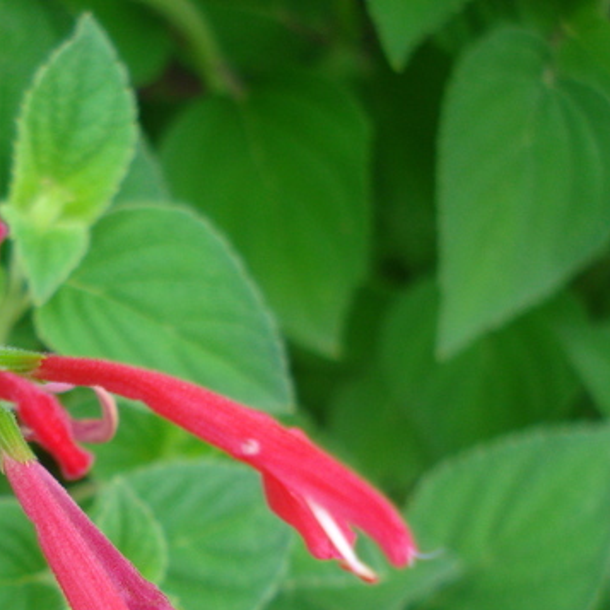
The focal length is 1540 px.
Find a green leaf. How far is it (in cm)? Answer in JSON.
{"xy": [523, 183], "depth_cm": 18.8}
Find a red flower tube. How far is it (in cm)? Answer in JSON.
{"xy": [267, 451], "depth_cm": 11.9}
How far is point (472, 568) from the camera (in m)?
0.197
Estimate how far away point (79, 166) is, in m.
0.161
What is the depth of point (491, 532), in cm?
19.6
